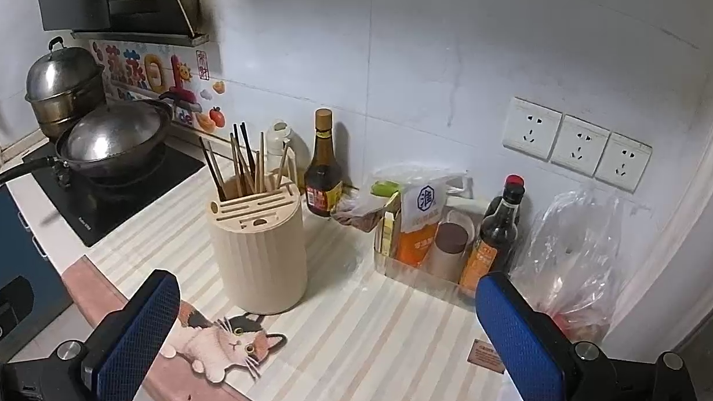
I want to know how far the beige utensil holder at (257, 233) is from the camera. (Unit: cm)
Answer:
47.7 cm
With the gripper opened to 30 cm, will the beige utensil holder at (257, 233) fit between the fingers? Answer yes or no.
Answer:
Yes
